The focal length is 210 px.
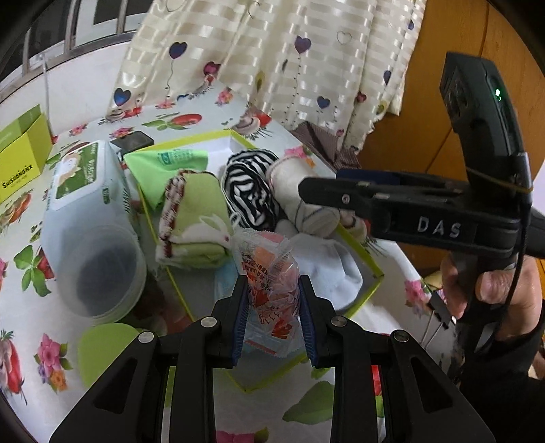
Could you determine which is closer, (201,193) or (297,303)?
(297,303)

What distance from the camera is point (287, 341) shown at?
0.369 feet

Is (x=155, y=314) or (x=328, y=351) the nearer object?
(x=328, y=351)

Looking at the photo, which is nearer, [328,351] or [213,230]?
[328,351]

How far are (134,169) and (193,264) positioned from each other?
0.440 feet

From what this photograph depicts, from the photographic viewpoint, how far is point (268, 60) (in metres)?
0.431

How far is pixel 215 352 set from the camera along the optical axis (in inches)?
2.56

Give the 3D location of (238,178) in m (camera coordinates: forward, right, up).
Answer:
(0.196, -0.031, 0.048)

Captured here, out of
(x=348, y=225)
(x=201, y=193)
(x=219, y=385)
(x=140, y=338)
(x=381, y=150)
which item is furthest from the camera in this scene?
(x=381, y=150)

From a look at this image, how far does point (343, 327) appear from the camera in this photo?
0.073 m

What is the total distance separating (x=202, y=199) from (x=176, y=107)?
41.7cm

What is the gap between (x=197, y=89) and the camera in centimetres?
44.2

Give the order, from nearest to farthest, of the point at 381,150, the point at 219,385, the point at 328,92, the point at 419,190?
the point at 419,190
the point at 219,385
the point at 328,92
the point at 381,150

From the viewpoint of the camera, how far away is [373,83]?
0.566 m

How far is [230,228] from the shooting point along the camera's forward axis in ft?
0.497

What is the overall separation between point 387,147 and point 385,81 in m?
0.300

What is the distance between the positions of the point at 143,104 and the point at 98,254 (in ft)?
1.584

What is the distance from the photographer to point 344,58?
481mm

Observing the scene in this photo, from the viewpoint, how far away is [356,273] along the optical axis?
0.161 m

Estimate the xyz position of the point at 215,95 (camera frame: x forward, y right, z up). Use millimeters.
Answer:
(409, -131, 314)

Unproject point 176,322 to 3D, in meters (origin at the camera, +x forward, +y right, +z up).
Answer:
(0.140, -0.074, -0.073)

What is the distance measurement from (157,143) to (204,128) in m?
0.097

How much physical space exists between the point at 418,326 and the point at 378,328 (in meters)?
0.063
